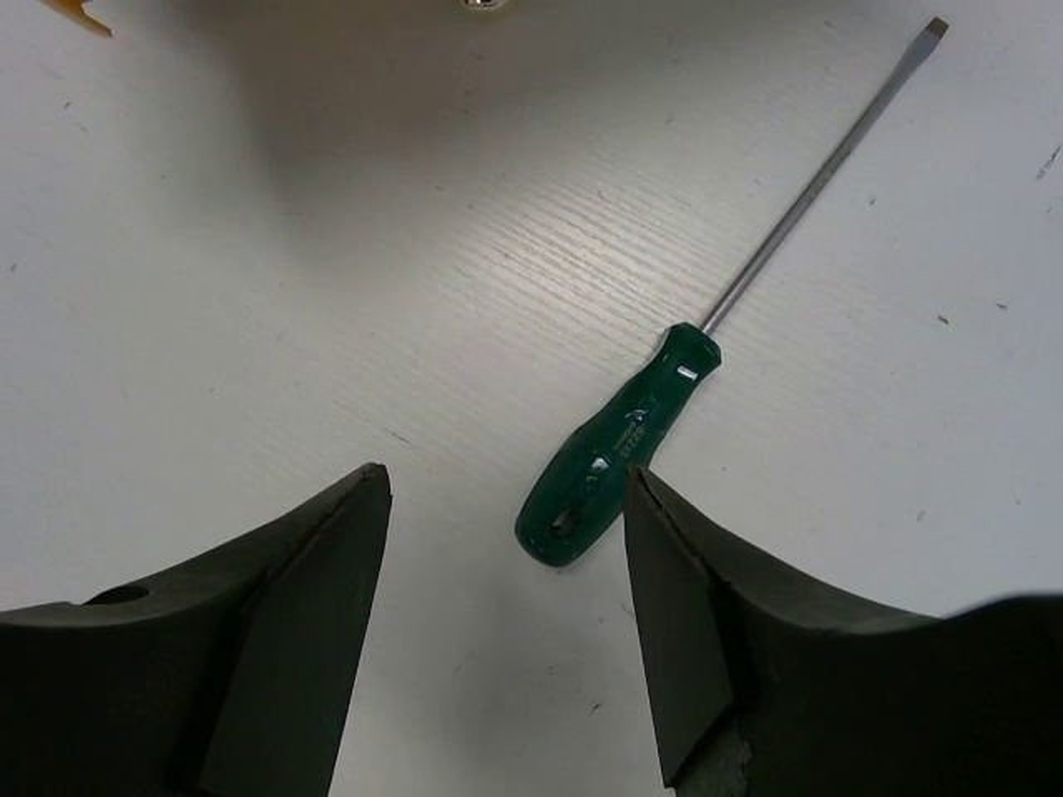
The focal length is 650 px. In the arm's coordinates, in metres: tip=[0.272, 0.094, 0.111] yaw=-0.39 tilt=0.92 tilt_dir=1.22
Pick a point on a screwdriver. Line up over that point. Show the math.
Screwdriver: pixel (573, 502)
Going straight down, the gripper lands at: (527, 459)
Error right in the image ~ 0.017 m
Error up in the image ~ -0.013 m
Image right, in the arm's axes = (cos(yaw), sin(yaw)) = (cos(-0.39), sin(-0.39)) = (0.925, -0.380)
Image up, in the arm's axes = (-sin(yaw), cos(yaw)) = (0.380, 0.925)
Move = error right * image right + error up * image up = 0.017 * (0.925, -0.380) + (-0.013) * (0.380, 0.925) = (0.011, -0.018) m
Goal = tip + move = (0.272, 0.094) + (0.011, -0.018) = (0.283, 0.076) m
Length of the move = sqrt(0.011**2 + (-0.018)**2) = 0.021 m
Lined up before the move (within 0.02 m)? 0.021 >= 0.02, so no
